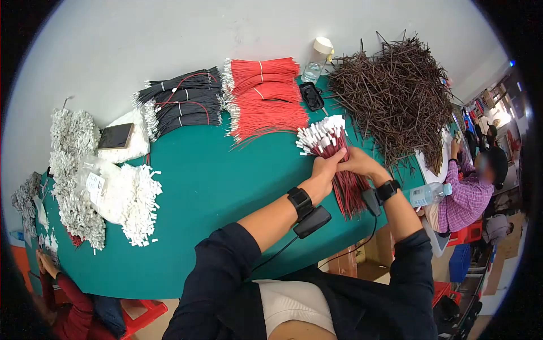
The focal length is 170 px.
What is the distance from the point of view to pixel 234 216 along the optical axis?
1.371ft

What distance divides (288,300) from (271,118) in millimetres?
441

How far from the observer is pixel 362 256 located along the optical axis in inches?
45.28

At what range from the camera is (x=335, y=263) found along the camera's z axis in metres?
1.010

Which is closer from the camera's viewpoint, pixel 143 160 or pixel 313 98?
pixel 143 160

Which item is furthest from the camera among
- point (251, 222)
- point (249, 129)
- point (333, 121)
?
point (249, 129)

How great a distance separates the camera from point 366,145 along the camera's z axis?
0.520 m

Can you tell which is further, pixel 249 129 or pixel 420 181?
pixel 420 181

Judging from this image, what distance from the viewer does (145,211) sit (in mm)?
373

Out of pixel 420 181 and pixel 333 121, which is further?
pixel 420 181

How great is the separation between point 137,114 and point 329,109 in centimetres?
63.4

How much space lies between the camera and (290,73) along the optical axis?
0.472 m

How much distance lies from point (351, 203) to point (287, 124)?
0.284 meters

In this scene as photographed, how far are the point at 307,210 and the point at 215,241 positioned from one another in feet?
0.584

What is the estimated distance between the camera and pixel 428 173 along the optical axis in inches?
21.51

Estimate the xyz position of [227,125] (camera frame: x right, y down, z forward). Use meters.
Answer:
(-0.114, -0.133, 0.468)

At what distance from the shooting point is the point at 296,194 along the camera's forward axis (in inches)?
12.76

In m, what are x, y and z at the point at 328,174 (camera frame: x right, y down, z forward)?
(0.127, 0.003, 0.350)

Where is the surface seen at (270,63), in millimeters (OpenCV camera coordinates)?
(8, -326, 444)

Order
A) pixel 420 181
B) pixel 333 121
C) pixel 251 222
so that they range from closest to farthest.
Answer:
1. pixel 251 222
2. pixel 333 121
3. pixel 420 181

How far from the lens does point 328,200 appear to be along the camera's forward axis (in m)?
0.473

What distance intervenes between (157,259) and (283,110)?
55.4 cm

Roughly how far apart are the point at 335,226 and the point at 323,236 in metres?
0.053
